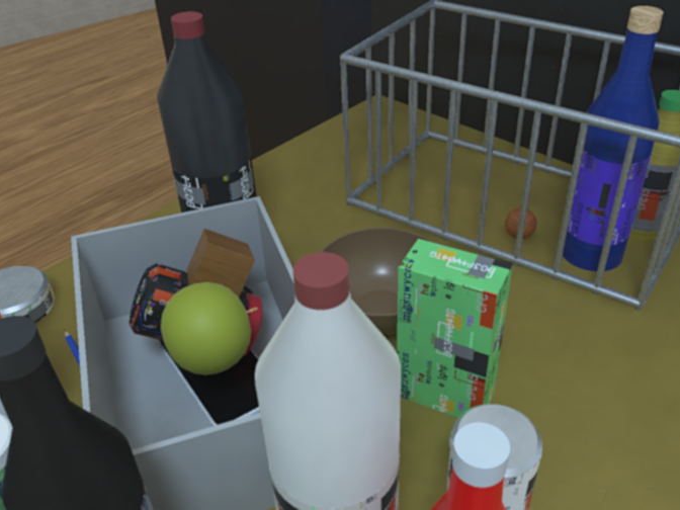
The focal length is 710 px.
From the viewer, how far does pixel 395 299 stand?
816 millimetres

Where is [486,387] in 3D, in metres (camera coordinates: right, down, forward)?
(0.134, 0.121, 0.647)

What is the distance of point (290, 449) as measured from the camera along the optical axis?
415 mm

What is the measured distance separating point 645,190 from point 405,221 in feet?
0.971

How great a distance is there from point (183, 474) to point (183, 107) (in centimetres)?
35.3

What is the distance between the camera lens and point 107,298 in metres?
0.792

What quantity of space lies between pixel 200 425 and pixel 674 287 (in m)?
0.555

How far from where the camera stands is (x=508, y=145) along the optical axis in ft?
3.576

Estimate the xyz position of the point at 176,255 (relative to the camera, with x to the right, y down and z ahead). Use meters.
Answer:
(-0.181, 0.001, 0.788)

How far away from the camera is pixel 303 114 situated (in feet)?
5.109

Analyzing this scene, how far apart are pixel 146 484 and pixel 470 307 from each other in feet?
0.961

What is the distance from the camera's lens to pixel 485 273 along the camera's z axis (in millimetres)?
592

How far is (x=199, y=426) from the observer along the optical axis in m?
0.685

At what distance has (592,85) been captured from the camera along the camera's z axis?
954 millimetres

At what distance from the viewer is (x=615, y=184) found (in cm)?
77.0

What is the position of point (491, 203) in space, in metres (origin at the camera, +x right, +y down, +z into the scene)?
(0.208, -0.070, 0.967)

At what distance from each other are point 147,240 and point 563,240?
46.2 cm
